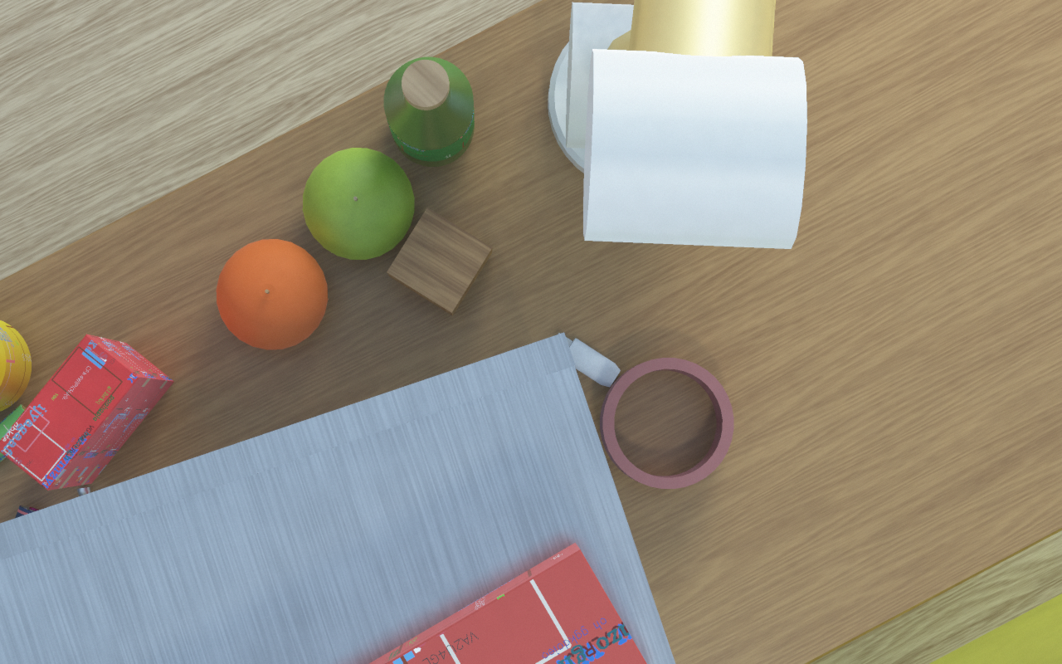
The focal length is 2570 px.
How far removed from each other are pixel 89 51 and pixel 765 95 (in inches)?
57.00

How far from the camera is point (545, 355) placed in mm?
1257

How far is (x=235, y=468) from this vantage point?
4.107 feet

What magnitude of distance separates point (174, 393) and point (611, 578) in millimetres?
661

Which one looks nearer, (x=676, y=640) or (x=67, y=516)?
(x=67, y=516)

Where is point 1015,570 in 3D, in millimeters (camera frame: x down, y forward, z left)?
(240, 2589, -488)

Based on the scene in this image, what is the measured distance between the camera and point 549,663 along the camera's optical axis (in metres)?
1.183

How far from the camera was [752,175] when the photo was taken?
126.1 cm

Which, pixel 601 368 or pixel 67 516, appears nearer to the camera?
pixel 67 516

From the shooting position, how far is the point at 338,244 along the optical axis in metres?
1.788

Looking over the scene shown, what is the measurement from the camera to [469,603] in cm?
125.2

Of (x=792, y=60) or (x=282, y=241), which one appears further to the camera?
(x=282, y=241)

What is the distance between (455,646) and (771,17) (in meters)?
0.384

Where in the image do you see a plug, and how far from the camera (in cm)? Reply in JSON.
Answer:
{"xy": [592, 363], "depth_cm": 183.6}

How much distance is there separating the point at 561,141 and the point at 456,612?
638 millimetres

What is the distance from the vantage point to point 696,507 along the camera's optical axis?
6.051 ft

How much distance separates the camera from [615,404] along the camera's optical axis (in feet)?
5.898

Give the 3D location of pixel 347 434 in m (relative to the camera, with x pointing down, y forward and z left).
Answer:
(0.050, 1.253, 0.090)
